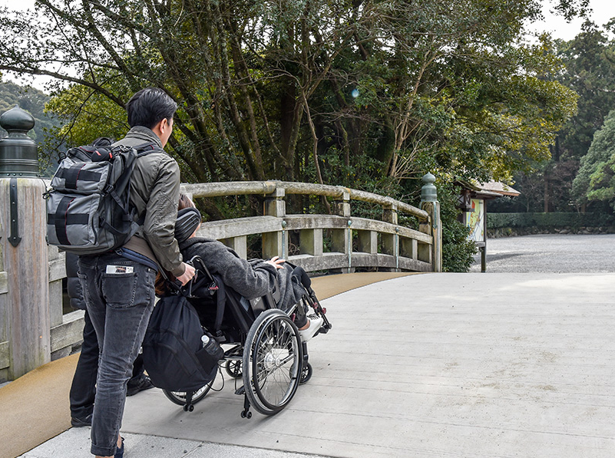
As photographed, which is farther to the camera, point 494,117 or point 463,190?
point 463,190

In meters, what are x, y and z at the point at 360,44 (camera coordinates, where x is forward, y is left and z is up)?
(10.56, -0.92, 3.19)

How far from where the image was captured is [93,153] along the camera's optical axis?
2.39m

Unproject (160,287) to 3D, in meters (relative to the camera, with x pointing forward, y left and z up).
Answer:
(2.82, 0.68, -0.27)

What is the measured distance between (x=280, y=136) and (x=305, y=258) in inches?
176

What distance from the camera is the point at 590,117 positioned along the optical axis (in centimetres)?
4698

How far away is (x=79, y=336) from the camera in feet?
14.4

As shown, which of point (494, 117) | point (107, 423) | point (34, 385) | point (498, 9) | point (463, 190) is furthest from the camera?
point (463, 190)

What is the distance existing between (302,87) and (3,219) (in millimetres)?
6603

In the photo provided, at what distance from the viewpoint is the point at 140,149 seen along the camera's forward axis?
2502 mm

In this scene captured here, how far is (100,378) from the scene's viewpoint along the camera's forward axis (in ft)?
8.08

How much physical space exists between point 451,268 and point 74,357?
9.89 m

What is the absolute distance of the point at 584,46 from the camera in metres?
44.2

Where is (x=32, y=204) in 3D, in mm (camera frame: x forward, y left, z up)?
(3903, 1743, 155)

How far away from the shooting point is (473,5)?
10880mm

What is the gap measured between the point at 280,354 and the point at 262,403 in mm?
427

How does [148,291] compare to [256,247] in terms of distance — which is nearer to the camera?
[148,291]

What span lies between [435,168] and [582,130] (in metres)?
39.5

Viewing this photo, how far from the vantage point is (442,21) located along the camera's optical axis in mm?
9605

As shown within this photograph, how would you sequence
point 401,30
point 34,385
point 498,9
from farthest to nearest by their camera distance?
point 498,9 → point 401,30 → point 34,385

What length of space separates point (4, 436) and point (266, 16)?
6.12 m

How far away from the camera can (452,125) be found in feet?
39.0

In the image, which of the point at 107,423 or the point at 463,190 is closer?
the point at 107,423
